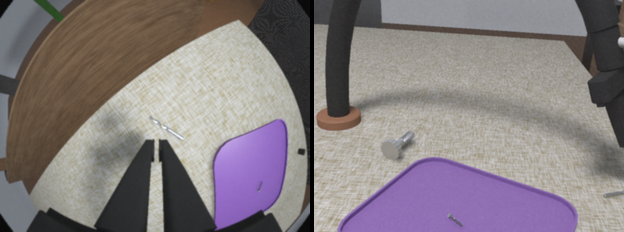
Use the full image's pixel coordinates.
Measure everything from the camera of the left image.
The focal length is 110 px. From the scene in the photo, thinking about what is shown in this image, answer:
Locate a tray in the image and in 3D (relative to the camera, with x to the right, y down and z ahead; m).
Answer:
[248,171], at (0.201, 0.120, 0.164)

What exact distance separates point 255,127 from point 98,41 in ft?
1.337

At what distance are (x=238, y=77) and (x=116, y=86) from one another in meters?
0.434

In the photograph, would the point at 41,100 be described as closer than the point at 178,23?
Yes

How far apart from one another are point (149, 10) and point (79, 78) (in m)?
0.272

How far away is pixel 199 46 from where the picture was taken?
7.83 inches

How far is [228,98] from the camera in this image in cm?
18.6

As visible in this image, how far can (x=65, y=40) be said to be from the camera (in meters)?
0.145

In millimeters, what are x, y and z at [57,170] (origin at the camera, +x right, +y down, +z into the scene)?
(-303, 170, 230)

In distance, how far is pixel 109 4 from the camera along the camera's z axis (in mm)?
138

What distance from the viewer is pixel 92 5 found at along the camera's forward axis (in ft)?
0.388

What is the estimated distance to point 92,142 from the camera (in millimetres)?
216

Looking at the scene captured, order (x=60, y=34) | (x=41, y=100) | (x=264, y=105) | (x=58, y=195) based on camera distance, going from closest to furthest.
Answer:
(x=60, y=34), (x=264, y=105), (x=41, y=100), (x=58, y=195)

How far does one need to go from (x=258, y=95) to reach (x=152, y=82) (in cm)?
23.6

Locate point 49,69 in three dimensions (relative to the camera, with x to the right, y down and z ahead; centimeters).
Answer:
(-24.7, -10.8, 16.8)

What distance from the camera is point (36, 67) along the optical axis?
0.432 ft

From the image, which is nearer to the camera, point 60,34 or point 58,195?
point 60,34

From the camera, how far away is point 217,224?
0.160 metres
